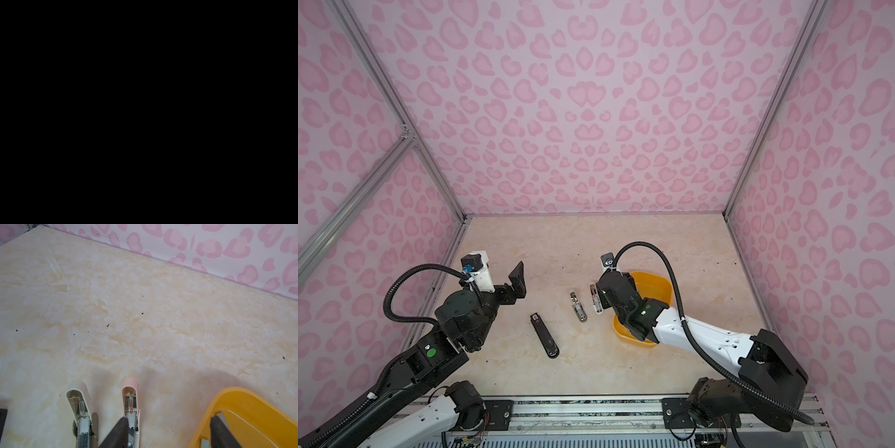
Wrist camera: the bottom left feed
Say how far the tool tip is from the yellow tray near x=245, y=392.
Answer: roughly 16.5 centimeters
